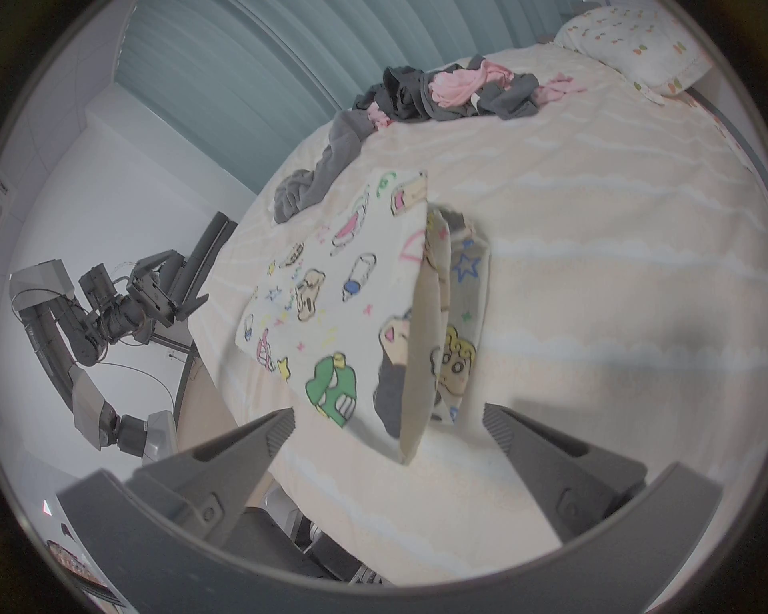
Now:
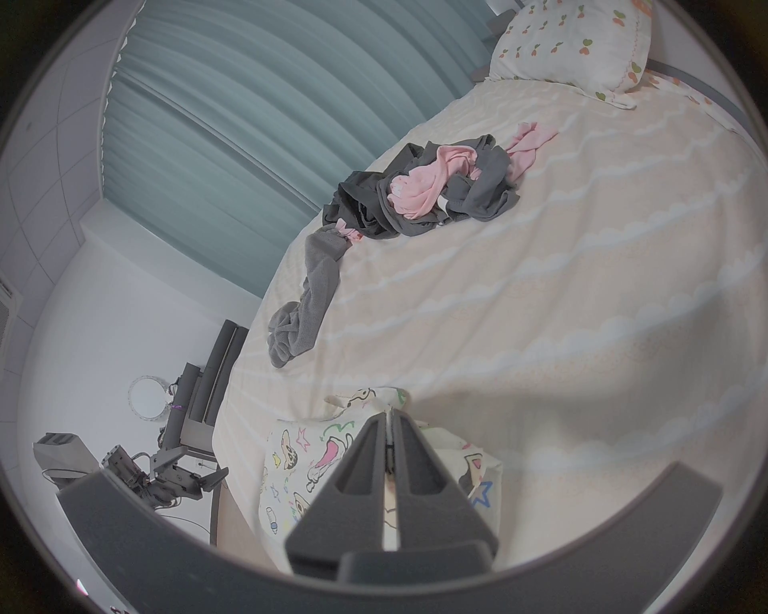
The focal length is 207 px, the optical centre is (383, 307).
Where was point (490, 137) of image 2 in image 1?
[530, 74]
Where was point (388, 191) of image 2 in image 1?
[431, 80]
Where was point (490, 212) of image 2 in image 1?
[511, 114]
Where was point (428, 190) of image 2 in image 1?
[466, 86]
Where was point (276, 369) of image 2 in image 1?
[277, 224]
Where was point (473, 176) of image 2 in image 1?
[506, 89]
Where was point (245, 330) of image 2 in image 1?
[234, 224]
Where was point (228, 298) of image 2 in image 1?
[225, 190]
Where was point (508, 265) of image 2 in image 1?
[515, 140]
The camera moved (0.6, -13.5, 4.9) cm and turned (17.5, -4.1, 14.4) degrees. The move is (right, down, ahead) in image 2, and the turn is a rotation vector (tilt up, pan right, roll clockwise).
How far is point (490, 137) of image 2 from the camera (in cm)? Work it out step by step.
Match in image 1: (530, 74)
Lens distortion: too large to triangulate
Depth by eye ≈ 29.4 cm
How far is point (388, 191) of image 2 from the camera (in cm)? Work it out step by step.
Match in image 1: (431, 80)
Lens distortion: too large to triangulate
Depth by eye ≈ 30.9 cm
